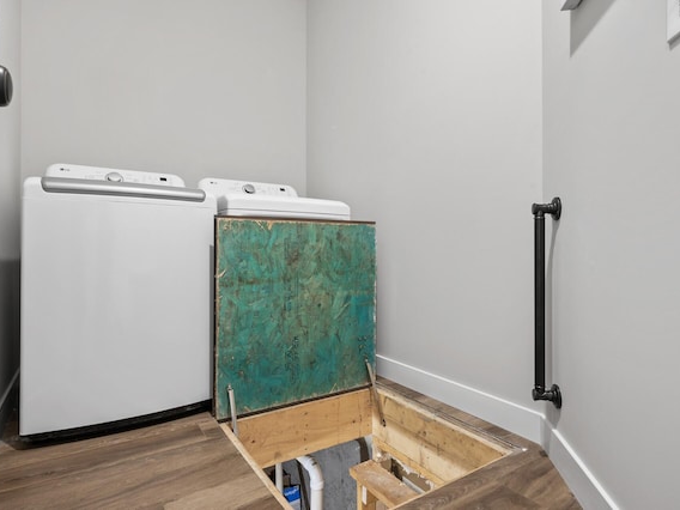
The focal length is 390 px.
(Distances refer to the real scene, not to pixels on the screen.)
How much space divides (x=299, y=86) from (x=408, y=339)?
6.14 ft

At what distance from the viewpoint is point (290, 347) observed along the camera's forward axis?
1679 millimetres

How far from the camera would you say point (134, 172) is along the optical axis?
71.4 inches

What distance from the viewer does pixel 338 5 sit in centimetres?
239

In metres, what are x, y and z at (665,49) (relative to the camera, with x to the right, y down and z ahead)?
(0.56, -0.36, 0.70)

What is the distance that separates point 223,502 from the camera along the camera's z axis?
39.8 inches

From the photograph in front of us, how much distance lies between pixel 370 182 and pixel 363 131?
0.31 meters

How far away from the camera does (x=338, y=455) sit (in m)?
2.50

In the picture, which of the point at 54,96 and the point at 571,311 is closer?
the point at 571,311

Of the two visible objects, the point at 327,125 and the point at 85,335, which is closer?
the point at 85,335

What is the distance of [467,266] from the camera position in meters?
1.59

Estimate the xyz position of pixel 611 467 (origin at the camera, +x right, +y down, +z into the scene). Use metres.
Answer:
(0.59, 0.46, 0.87)

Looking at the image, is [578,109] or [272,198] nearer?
[578,109]

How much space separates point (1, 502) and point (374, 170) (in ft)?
6.18

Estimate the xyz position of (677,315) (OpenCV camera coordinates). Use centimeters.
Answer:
(56, 10, 67)

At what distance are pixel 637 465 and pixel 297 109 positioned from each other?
254cm

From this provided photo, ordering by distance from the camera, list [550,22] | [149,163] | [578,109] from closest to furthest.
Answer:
[578,109], [550,22], [149,163]

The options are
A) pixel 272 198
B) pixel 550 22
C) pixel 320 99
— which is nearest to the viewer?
pixel 550 22

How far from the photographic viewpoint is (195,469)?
116 centimetres

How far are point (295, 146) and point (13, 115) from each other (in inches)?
59.8

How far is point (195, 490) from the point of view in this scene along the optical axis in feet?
3.49

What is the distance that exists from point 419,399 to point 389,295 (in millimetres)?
515

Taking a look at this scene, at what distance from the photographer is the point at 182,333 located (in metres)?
1.52
